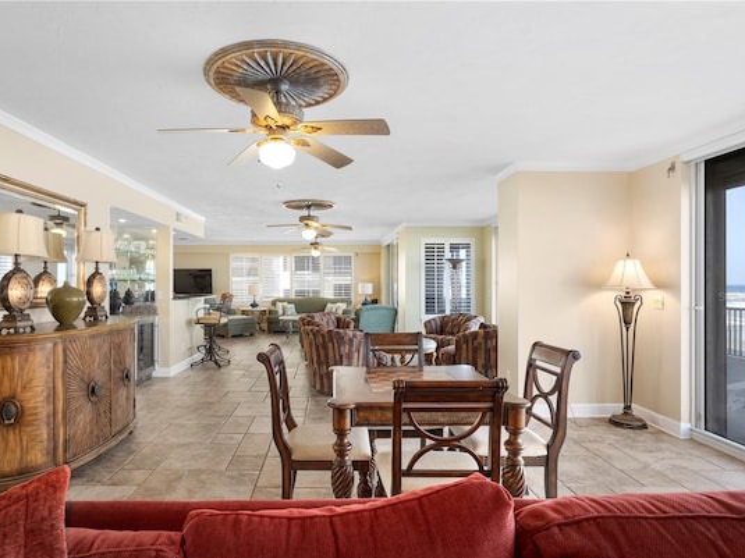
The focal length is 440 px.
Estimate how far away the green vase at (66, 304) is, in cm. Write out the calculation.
Endpoints: (51, 289), (73, 324)
Real span ≈ 29.8 cm
Span in pixels = √((73 − 51)² + (324 − 289)²) = 41 px
Depth = focal length × real span ÷ span in pixels = 440 × 29.8 ÷ 41 = 319.8 cm
